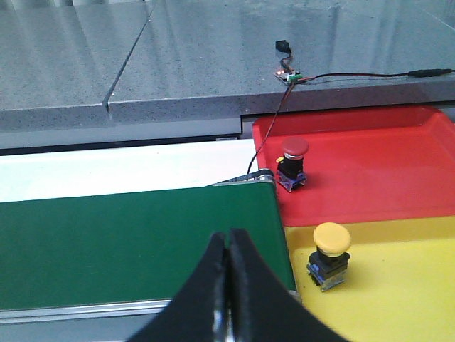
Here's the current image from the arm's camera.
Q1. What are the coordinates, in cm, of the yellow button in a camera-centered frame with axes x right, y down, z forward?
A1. (10.5, 7.7, 35.8)

